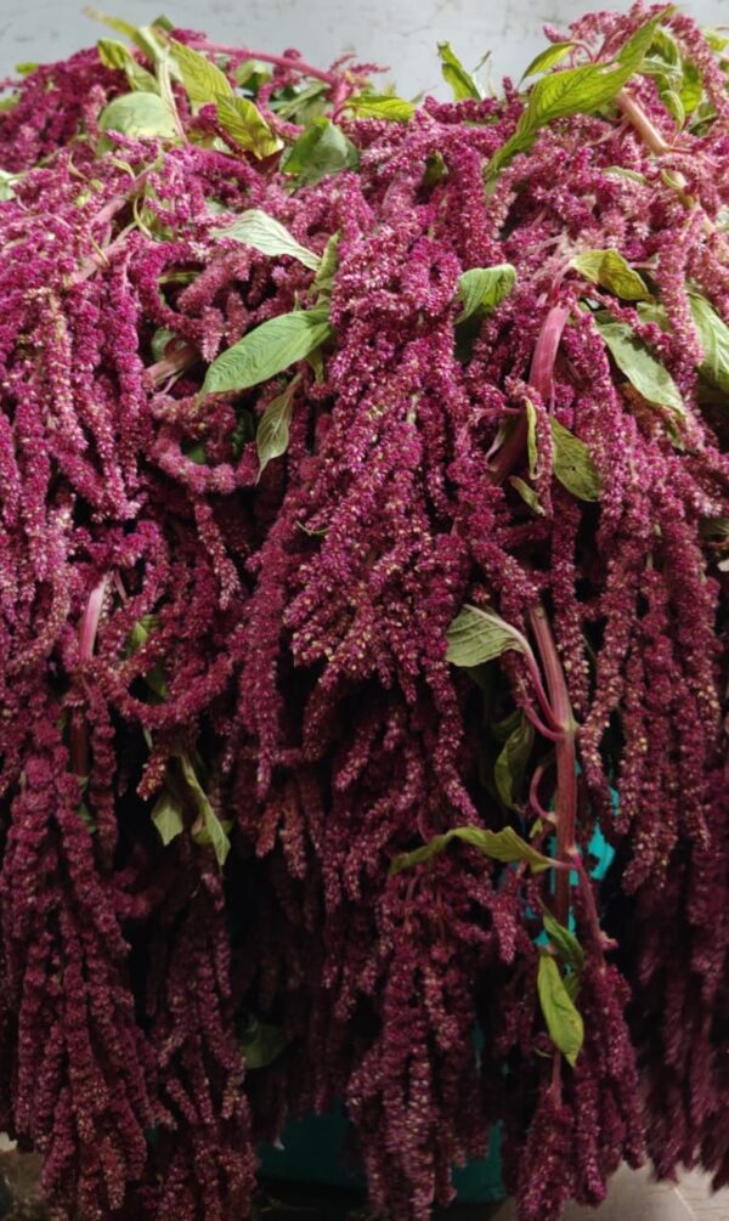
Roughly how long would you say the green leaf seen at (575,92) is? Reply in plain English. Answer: Roughly 0.18 m at its longest.
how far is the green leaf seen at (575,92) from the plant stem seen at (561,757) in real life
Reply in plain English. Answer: They're about 0.51 m apart.
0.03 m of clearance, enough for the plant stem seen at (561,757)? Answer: yes
